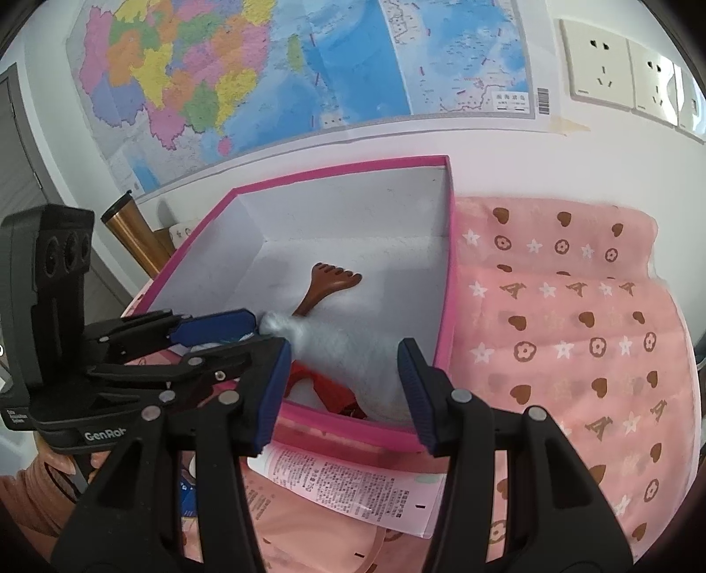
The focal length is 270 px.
Tell me how far into the scene point x=291, y=306 sits, measured from the camera. Give it in metres. Answer in a sentence.
Answer:
The depth is 0.306 m.
Tell me how far into the scene point x=373, y=222 sits, measured from the camera. Give it in metres. Answer in a sentence.
Answer:
The depth is 0.325 m.
Tell me how far into the scene point x=235, y=373 sits, measured from the camera. Give it in metres. Answer in a sentence.
Answer:
The depth is 0.119 m.
Tell me how far into the scene point x=440, y=336 sits, measured from the camera. Give it in metres. Answer in a sentence.
Answer:
The depth is 0.118 m.
